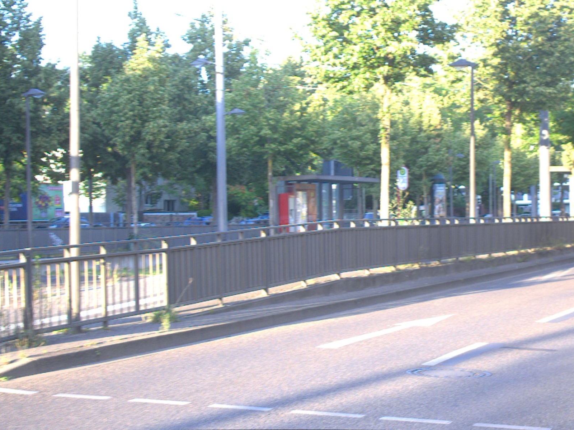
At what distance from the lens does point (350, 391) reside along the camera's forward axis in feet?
34.6

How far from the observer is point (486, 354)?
13.3 m

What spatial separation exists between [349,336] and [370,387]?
421 cm

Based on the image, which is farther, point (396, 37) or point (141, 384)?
point (396, 37)

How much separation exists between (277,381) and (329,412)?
1.73 meters

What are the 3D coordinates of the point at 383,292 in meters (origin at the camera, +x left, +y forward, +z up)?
(-1.63, 20.71, -1.30)

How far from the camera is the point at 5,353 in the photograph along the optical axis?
39.2ft

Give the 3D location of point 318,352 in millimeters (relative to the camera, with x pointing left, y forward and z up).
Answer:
(-341, 13142, -1466)

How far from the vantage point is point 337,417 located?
9247mm

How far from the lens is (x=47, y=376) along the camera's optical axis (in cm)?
1121

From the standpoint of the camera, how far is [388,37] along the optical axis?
23174mm

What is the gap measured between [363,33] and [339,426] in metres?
15.4

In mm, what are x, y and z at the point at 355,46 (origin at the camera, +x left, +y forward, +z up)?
(-1311, 23629, 3230)

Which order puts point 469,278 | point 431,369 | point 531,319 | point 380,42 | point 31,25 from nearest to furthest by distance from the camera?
point 431,369
point 531,319
point 380,42
point 469,278
point 31,25

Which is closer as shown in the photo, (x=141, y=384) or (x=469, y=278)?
(x=141, y=384)

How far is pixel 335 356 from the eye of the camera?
13.0 meters

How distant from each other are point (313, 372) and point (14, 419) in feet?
11.5

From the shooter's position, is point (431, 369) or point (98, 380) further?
point (431, 369)

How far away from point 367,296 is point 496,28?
14.3m

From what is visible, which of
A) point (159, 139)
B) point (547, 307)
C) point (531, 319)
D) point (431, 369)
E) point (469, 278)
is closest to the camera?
point (431, 369)

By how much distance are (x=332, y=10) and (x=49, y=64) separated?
30.7 metres

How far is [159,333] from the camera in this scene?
13.7 metres

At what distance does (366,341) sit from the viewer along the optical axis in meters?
14.4
